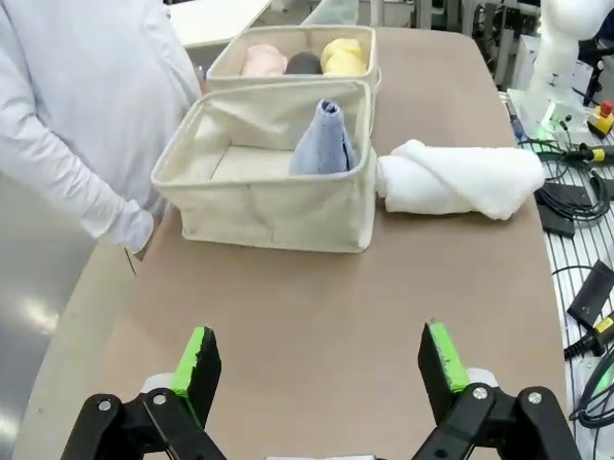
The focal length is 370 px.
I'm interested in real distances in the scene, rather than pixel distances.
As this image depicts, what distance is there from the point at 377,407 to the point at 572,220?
59.3cm

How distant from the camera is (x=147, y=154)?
0.653m

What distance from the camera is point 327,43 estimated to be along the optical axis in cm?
70.4

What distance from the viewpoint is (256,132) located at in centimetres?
61.1

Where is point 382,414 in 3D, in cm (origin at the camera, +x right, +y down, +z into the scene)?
(8.2, 20.1, 36.9)

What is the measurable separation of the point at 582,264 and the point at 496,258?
1.032 ft

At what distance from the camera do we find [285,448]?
355 millimetres

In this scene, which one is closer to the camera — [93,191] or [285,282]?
[285,282]

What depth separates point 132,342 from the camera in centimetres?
44.7

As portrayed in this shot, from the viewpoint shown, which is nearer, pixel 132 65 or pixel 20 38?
pixel 20 38

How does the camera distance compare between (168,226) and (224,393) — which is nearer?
(224,393)

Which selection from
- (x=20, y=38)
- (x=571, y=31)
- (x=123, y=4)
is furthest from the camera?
(x=571, y=31)

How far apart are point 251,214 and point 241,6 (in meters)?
1.233

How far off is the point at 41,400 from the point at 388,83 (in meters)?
1.789

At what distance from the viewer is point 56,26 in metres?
0.418

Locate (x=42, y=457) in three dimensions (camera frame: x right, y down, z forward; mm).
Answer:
(-1110, 949, 1061)

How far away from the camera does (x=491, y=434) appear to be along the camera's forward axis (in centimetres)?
8.8

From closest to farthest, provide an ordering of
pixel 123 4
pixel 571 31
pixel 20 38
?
pixel 20 38 < pixel 123 4 < pixel 571 31

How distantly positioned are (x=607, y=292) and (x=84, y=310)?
6.217 feet

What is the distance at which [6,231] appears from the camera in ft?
6.324

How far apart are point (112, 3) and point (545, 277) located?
80.4 centimetres

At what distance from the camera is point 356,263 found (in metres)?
0.491

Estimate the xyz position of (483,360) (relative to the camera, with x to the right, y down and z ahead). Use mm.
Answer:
(208, 154, 389)
